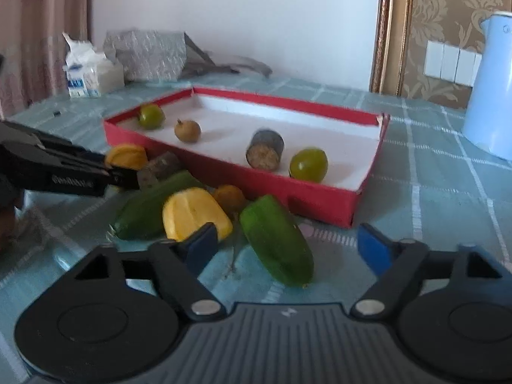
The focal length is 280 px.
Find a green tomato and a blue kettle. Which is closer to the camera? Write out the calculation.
Green tomato: at (310, 164), depth ≈ 24.3 cm
Blue kettle: at (506, 123), depth ≈ 33.8 cm
Compare the depths: 24.3 < 33.8
Closer: green tomato
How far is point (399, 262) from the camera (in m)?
0.075
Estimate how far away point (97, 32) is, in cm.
99.1
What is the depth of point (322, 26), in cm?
73.8
